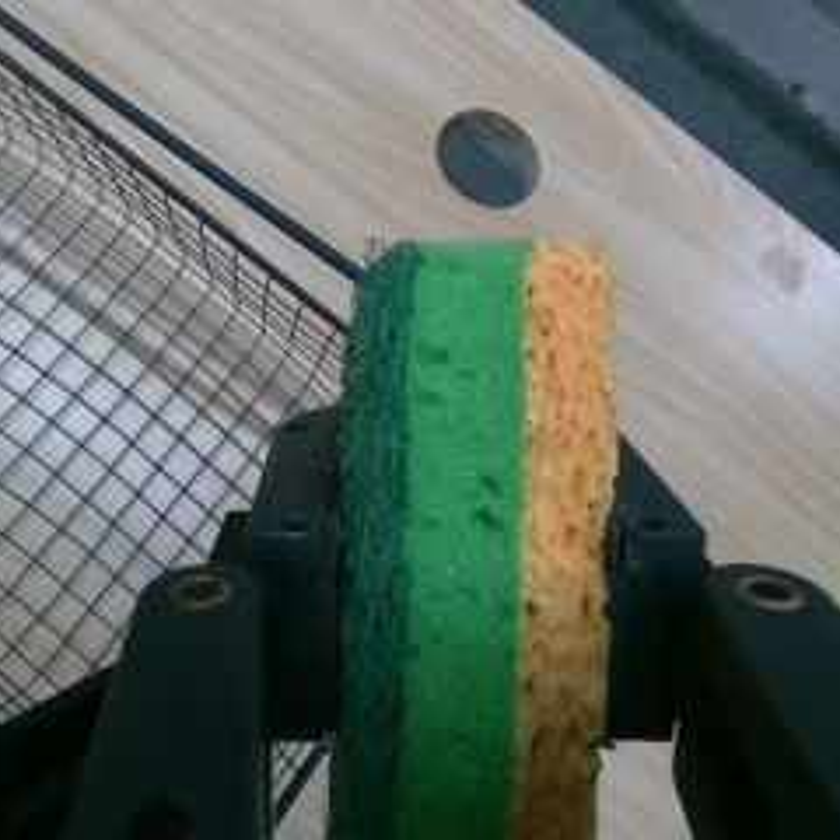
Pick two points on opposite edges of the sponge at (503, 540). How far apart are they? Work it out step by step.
True size ~ 2.5 cm
Edge pixels: (348, 536), (600, 543)
Size in the image = sqrt((600 - 348)**2 + (543 - 536)**2) = 252 px
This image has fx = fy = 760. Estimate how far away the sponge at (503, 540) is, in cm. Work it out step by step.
Distance from the camera = focal length * true size / size in the image = 760 * 2.5 / 252 = 7.5 cm
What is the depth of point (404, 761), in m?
0.070
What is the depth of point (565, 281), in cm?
7.7
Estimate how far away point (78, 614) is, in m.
0.255
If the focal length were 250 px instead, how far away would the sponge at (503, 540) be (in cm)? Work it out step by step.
Distance from the camera = focal length * true size / size in the image = 250 * 2.5 / 252 = 2.5 cm
